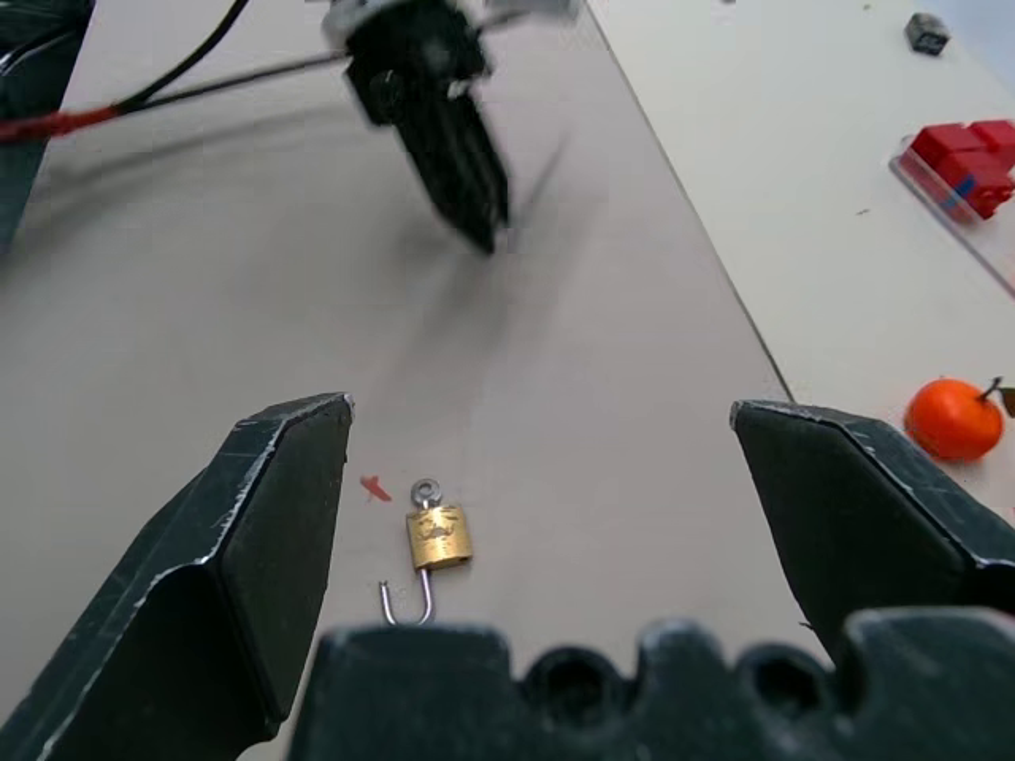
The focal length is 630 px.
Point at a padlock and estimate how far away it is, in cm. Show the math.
Position in the image: (438, 530)
Opposite edges: (434, 507), (444, 567)
Apparent size = √((444 - 434)² + (567 - 507)²) = 61 px
Real size ≈ 2.4 cm
Depth = focal length × real size / apparent size = 630 × 2.4 / 61 = 24.8 cm
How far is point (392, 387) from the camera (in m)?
0.292
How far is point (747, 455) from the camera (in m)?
0.102
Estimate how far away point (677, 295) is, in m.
0.354
